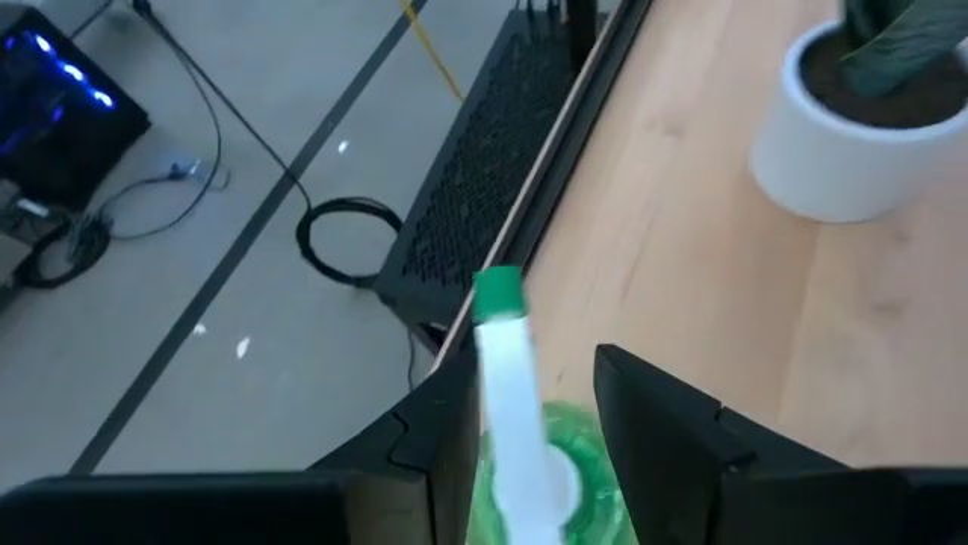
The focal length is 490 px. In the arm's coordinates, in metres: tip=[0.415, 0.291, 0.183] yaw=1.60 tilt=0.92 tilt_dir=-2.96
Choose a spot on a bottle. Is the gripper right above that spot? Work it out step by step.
Bottle: pixel (539, 464)
Going straight down, the gripper lands at: (542, 389)
Gap right in the image ≈ -0.002 m
Gap up in the image ≈ -0.017 m
Image right, in the arm's axes = (cos(yaw), sin(yaw)) = (cos(1.60), sin(1.60)) = (-0.029, 1.000)
Image up, in the arm's axes = (-sin(yaw), cos(yaw)) = (-1.000, -0.029)
Move = gap right · image right + gap up · image up = -0.002 · (-0.029, 1.000) + (-0.017) · (-1.000, -0.029) = (0.017, -0.002) m
Goal = tip + move = (0.415, 0.291) + (0.017, -0.002) = (0.432, 0.289) m
Distance to move = √(0.017² + (-0.002)²) = 0.017 m
Lined up (within 0.02 m)? 0.017 < 0.02, so yes
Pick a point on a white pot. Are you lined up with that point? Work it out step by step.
White pot: pixel (825, 137)
Going straight down, the gripper lands at: (542, 389)
Gap right in the image ≈ 0.148 m
Gap up in the image ≈ 0.153 m
Image right, in the arm's axes = (cos(yaw), sin(yaw)) = (cos(1.60), sin(1.60)) = (-0.029, 1.000)
Image up, in the arm's axes = (-sin(yaw), cos(yaw)) = (-1.000, -0.029)
Move = gap right · image right + gap up · image up = 0.148 · (-0.029, 1.000) + 0.153 · (-1.000, -0.029) = (-0.157, 0.144) m
Goal = tip + move = (0.415, 0.291) + (-0.157, 0.144) = (0.258, 0.435) m
Distance to move = √((-0.157)² + 0.144²) = 0.213 m
Lined up (within 0.02 m)? 0.213 ≥ 0.02, so no
